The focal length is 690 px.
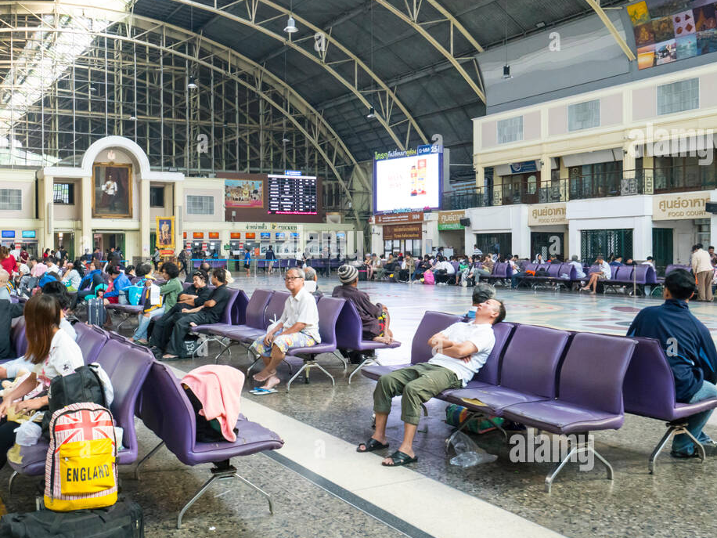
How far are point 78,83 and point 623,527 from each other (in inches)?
1881

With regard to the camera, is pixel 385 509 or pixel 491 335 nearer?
pixel 385 509

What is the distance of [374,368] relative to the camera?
6.23 m

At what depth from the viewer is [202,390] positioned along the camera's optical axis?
3.92 metres

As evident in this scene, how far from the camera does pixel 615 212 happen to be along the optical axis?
101 feet

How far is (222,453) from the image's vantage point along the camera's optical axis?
386 cm

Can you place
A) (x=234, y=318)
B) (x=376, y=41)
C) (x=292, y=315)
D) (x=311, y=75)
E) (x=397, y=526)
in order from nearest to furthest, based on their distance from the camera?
(x=397, y=526) < (x=292, y=315) < (x=234, y=318) < (x=376, y=41) < (x=311, y=75)

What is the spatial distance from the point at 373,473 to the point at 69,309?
2942 mm

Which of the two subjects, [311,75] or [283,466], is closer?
[283,466]

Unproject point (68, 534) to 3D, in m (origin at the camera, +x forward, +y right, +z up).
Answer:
(3.01, -1.31, -1.20)

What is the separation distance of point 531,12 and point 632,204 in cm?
956

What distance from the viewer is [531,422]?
14.6 ft

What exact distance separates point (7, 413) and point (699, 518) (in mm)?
4007

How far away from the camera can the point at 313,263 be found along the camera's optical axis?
130ft

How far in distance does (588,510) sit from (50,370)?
3.28m

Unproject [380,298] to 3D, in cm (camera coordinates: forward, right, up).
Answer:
(2188, 69, -95)

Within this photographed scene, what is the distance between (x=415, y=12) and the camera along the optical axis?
109 ft

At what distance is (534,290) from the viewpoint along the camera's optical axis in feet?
84.7

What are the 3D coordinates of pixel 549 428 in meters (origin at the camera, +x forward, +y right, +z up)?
(4.33, 1.19, -0.99)

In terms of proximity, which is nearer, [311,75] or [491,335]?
[491,335]

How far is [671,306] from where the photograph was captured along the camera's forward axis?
17.0ft

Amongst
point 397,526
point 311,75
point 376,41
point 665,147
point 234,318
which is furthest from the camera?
point 311,75

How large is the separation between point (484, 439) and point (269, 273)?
35.4 meters
